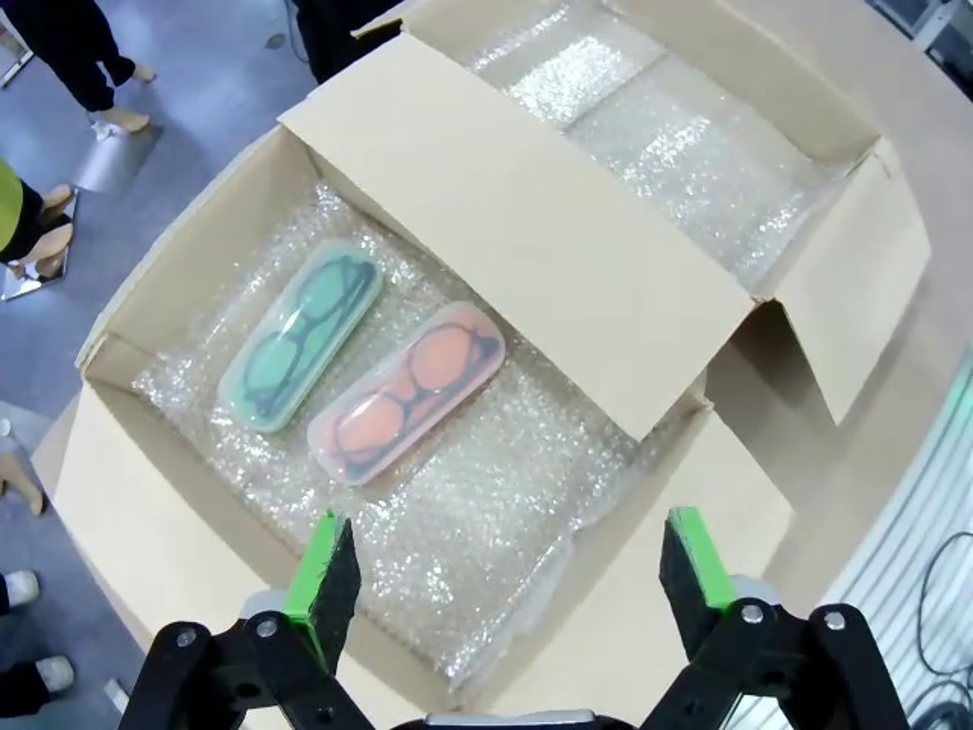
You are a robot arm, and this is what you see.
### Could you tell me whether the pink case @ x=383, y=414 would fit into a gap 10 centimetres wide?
yes

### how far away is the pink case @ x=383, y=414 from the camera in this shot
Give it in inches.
From the lens, the pink case @ x=383, y=414 is about 16.7 inches away.

